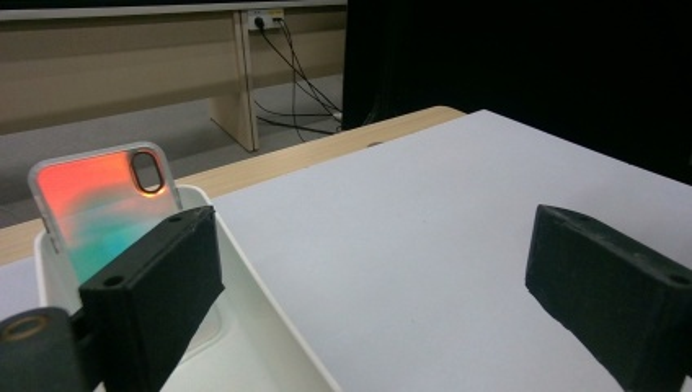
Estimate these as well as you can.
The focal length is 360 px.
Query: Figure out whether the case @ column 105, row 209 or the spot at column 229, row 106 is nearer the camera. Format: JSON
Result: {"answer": "case @ column 105, row 209"}
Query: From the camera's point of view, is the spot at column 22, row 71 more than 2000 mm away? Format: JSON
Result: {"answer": false}
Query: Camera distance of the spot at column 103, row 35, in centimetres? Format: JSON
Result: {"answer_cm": 124.6}
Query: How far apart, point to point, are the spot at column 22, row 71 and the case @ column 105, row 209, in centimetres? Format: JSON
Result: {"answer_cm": 138.3}
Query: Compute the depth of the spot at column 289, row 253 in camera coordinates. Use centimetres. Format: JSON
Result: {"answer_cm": 33.5}
